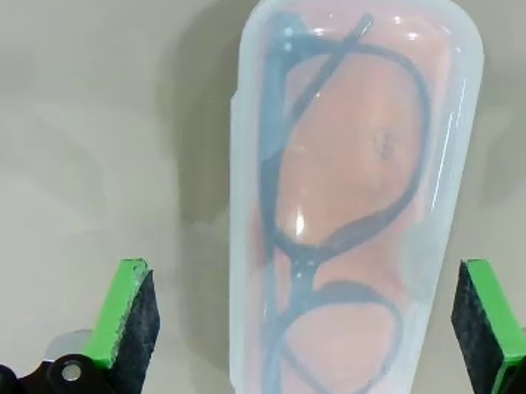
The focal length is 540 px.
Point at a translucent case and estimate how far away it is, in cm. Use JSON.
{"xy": [362, 73], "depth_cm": 14.3}
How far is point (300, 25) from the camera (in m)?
0.138
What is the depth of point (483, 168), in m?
0.172
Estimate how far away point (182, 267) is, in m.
0.172
